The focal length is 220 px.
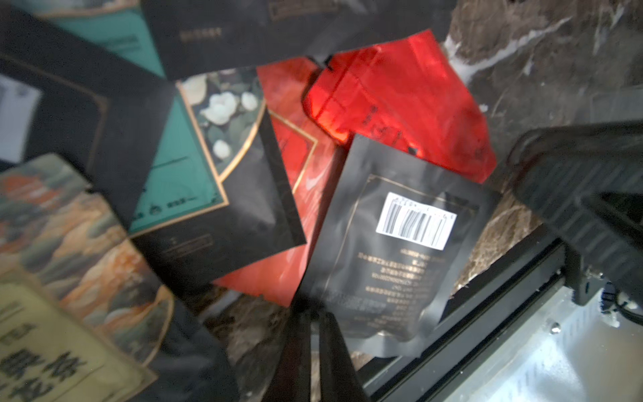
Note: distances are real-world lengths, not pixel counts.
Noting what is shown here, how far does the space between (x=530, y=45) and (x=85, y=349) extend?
228 millimetres

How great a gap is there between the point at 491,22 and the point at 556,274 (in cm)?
19.6

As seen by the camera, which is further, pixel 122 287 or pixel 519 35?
pixel 519 35

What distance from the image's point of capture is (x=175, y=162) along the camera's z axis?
61 millimetres

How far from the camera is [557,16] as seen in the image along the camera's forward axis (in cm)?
13.1

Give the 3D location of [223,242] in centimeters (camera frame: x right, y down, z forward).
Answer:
(-3.0, 1.4, 7.2)

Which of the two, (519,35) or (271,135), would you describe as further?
(519,35)

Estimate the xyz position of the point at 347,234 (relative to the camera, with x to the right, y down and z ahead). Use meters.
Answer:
(0.013, 0.015, 0.089)

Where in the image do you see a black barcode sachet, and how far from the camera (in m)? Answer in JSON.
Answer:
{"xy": [401, 243], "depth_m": 0.095}

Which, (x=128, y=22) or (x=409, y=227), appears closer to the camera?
(x=128, y=22)

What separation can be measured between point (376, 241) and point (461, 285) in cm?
8.4

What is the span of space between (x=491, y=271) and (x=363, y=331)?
103mm

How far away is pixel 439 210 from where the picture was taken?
96mm

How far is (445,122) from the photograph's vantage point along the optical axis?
89 millimetres

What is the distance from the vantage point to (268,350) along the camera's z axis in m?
0.092

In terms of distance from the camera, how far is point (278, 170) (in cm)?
7.3

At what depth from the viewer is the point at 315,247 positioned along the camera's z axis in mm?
89

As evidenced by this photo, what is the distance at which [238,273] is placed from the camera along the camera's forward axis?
0.258 feet
